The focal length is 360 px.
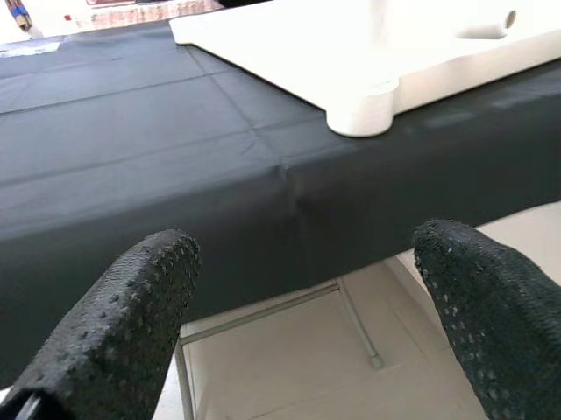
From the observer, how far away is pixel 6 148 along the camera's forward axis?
0.32 meters

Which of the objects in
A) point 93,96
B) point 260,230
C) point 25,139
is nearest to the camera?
point 260,230

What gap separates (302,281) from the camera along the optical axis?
10.27 inches

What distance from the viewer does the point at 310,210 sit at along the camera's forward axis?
0.24 meters

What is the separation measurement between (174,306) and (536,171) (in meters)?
0.32

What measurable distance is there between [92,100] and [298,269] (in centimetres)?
33.1

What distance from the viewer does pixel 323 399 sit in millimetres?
784

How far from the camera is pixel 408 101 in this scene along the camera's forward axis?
0.917 feet

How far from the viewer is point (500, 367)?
6.7 centimetres

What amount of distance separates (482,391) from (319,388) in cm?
81.1

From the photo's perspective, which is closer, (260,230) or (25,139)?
(260,230)

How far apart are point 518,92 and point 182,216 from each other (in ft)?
0.95

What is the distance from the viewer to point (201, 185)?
0.24 meters

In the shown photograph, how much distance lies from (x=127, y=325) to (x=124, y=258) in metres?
0.02

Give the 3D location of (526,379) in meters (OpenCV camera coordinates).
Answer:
(0.041, 0.029, 0.061)

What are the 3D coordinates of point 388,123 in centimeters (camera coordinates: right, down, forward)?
(7.9, -6.5, 26.9)

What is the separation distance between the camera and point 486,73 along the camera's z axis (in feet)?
0.98

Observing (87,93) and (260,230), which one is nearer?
(260,230)

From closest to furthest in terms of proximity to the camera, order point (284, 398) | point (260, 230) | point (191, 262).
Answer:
point (191, 262)
point (260, 230)
point (284, 398)

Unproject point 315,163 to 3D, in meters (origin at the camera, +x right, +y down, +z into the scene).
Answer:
(0.022, -0.033, 0.253)

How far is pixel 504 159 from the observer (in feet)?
0.91

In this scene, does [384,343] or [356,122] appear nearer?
[356,122]

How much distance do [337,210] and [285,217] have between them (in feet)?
0.12
